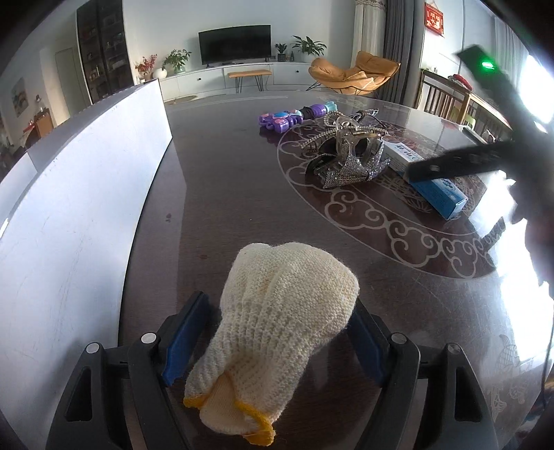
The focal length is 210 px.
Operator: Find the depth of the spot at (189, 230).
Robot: Close to 0.172 m.
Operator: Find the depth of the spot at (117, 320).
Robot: Close to 0.115 m.
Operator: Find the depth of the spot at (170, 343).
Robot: Close to 0.070 m.
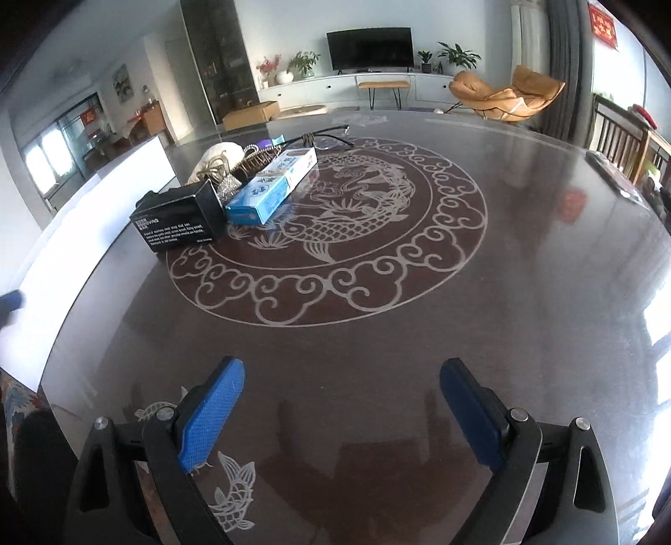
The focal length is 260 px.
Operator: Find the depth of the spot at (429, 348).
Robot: Close to 0.140 m.
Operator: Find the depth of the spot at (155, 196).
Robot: Close to 0.214 m.
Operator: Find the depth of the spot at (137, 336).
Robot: Close to 0.174 m.
